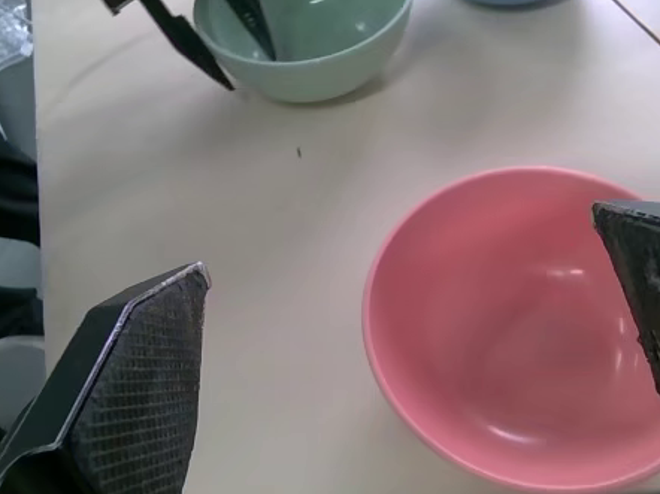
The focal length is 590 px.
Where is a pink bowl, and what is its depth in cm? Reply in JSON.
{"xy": [499, 330], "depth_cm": 26.1}
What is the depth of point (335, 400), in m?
0.265
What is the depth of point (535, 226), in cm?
25.6
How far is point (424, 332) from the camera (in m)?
0.249
